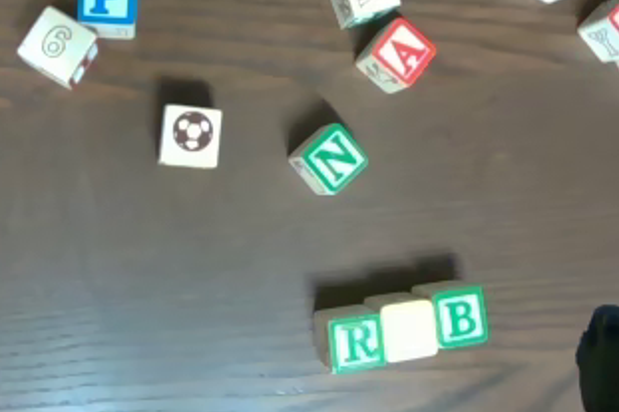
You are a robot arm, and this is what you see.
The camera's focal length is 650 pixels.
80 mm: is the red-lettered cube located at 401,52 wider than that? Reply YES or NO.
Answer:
NO
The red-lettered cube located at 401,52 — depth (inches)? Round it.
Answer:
14 in
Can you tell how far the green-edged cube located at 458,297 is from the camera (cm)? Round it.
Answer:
36 cm
